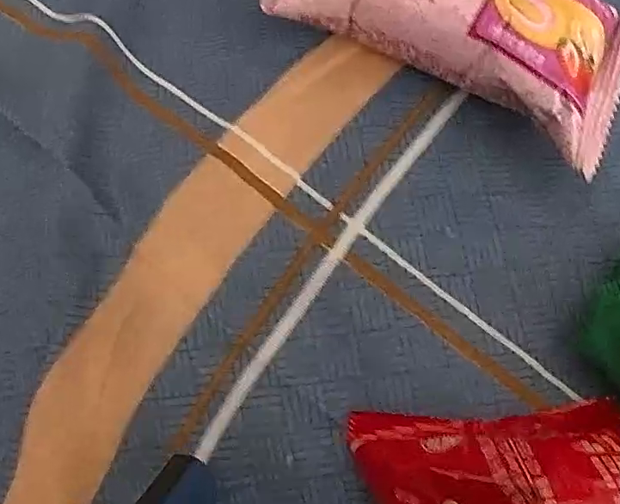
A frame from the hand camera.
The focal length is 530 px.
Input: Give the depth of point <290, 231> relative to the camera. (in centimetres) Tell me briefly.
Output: About 13.6 cm from the camera.
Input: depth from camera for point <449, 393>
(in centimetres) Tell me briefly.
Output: Maybe 12.3 cm.
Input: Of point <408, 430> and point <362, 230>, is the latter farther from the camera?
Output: Yes
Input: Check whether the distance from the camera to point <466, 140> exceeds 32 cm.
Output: No
